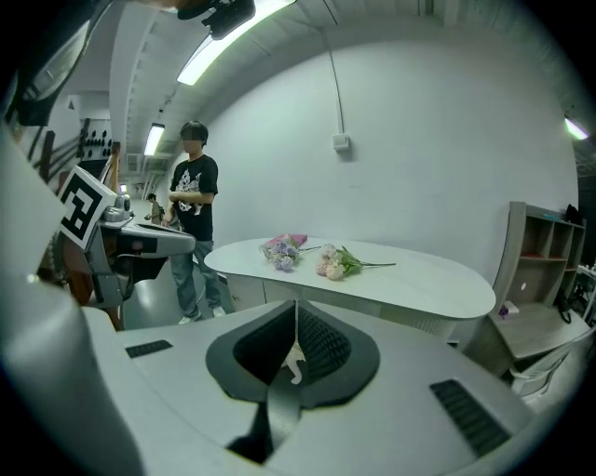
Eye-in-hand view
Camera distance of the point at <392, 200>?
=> About 64.7 centimeters.
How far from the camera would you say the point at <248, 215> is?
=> 122.0 centimeters.
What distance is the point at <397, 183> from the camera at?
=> I'd say 61.9 centimeters.
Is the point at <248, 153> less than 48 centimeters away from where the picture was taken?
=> no
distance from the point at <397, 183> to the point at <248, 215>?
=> About 113.8 centimeters.
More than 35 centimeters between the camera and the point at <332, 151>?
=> yes
